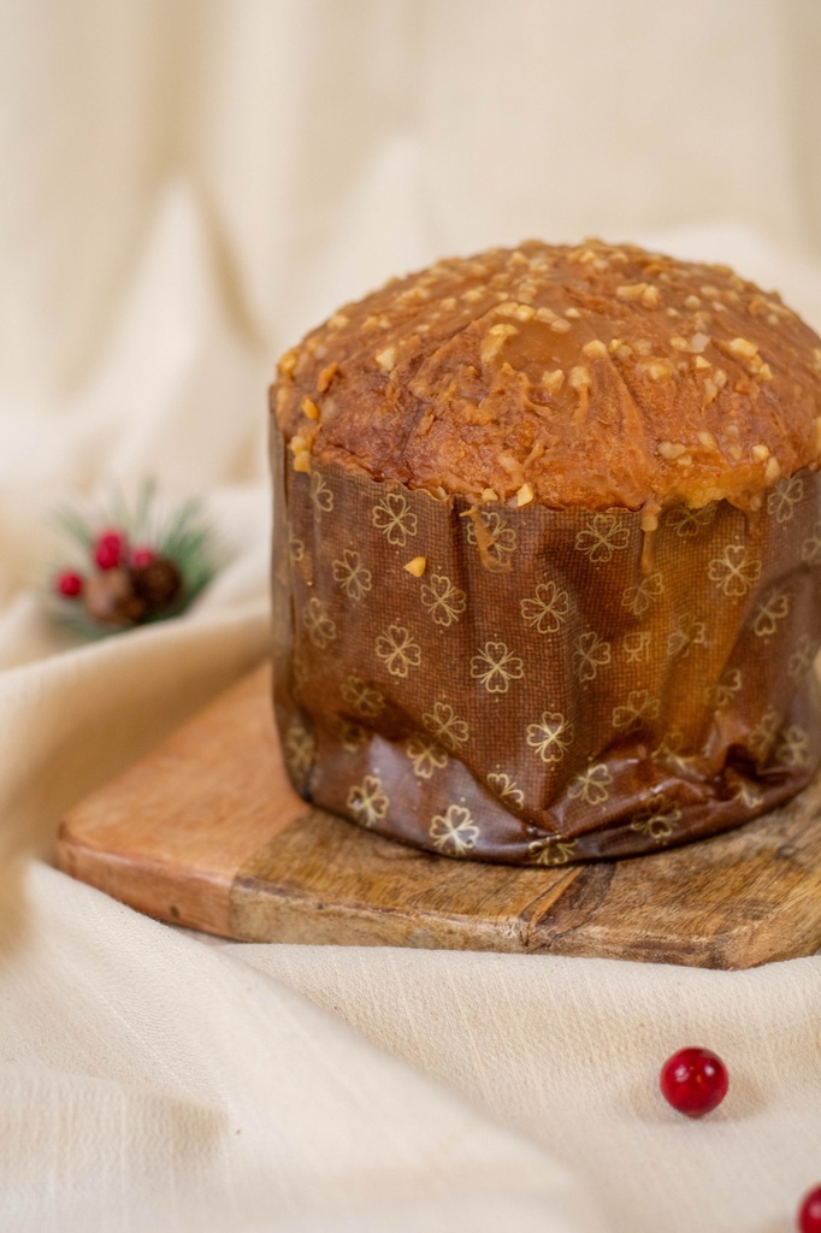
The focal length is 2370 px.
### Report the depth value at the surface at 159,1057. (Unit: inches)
approx. 21.9 inches

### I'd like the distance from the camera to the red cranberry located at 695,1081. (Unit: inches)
approx. 20.7 inches

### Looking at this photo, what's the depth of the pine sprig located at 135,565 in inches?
approx. 29.4 inches

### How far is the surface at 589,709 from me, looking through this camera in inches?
approx. 22.8 inches

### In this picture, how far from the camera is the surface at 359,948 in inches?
approx. 22.5 inches

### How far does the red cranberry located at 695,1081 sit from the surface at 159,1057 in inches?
approx. 4.9 inches

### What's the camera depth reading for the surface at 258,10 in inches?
approx. 33.7 inches

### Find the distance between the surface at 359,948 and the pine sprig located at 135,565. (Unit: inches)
approx. 8.4 inches

